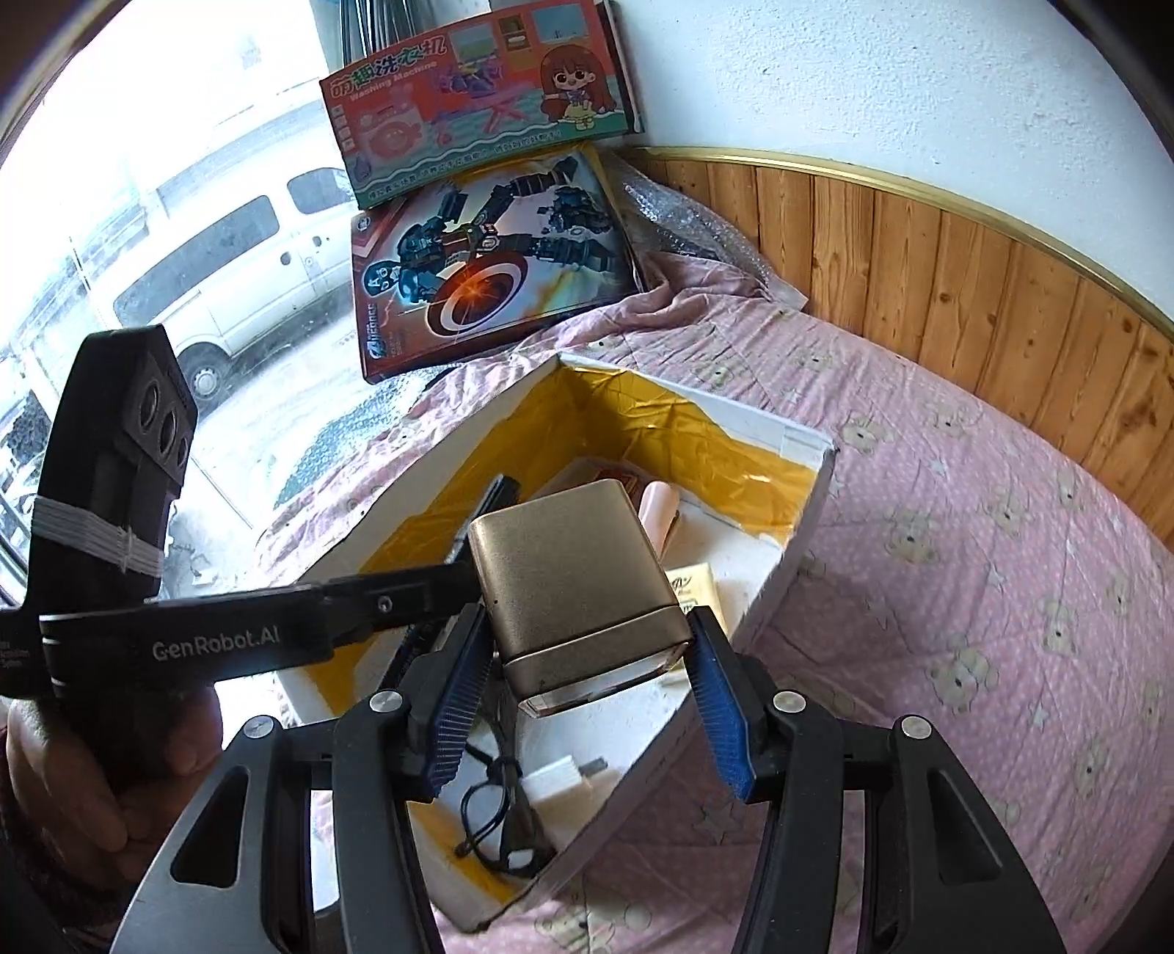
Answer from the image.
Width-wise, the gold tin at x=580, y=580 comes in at 45 millimetres.
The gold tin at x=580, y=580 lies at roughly 113 millimetres from the camera.
